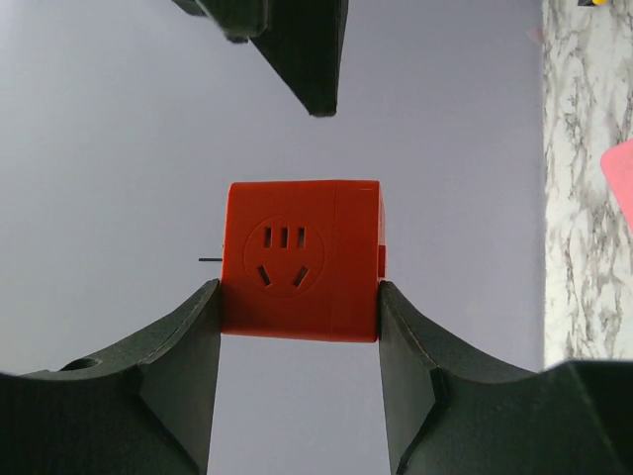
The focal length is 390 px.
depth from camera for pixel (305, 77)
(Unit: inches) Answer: It's about 7.7 in away.
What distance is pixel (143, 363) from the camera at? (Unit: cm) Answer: Somewhere near 7.4 cm.
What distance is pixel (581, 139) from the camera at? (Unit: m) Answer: Roughly 0.585 m from the viewpoint.
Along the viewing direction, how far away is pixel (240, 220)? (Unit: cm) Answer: Roughly 14.8 cm.
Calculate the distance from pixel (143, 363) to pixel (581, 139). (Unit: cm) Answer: Straight line: 69.3 cm.
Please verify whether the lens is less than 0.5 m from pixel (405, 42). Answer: no
